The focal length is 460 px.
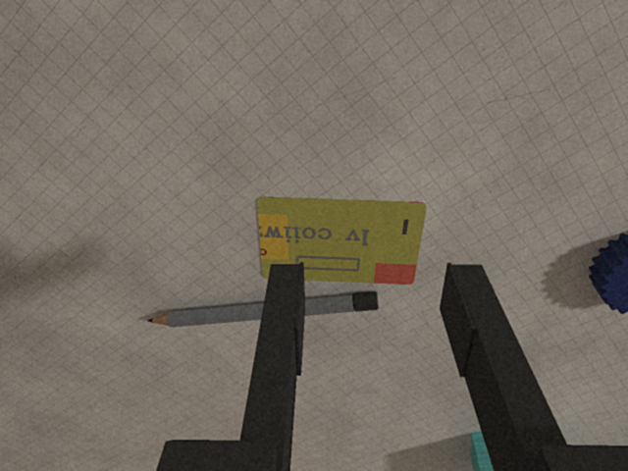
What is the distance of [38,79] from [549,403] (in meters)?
0.36

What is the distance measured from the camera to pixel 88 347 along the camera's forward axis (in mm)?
310

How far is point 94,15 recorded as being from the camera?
189 millimetres

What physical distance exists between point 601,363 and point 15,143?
35.7 centimetres

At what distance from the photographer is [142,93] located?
0.21 meters

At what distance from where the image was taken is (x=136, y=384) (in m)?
0.33

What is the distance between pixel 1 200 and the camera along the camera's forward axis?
24.5 cm

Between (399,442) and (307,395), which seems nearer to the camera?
(307,395)

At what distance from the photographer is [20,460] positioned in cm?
40.2

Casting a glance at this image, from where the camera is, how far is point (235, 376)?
31.8 cm

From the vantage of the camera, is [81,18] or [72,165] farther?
[72,165]

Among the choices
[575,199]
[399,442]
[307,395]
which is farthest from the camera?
[399,442]

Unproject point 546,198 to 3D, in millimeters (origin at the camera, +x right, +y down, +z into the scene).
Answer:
(114, -18, 226)

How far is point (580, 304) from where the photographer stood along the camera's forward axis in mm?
263

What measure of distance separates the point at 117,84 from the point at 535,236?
0.710ft

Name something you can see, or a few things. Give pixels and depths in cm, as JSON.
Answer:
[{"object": "card", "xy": [342, 237], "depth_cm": 24.5}, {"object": "pencil", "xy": [255, 308], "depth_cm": 26.9}]

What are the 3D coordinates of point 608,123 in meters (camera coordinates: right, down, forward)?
(0.130, -0.049, 0.203)

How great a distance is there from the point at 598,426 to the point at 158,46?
36.8cm
